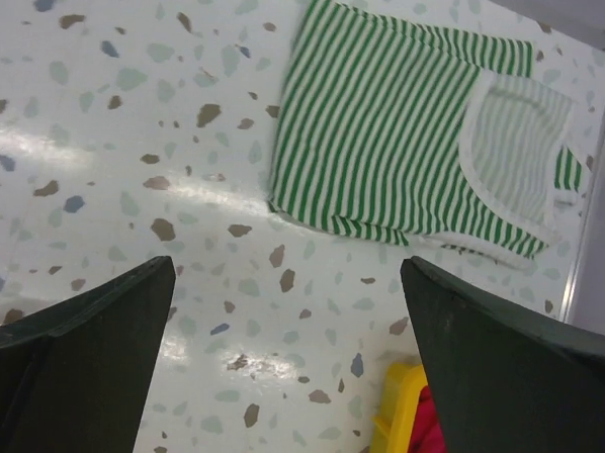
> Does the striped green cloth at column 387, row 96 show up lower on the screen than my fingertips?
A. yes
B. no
B
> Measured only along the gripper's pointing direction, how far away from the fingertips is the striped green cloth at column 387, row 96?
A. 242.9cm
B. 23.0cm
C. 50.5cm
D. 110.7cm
B
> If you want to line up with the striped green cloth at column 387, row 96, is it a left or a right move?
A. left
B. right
B
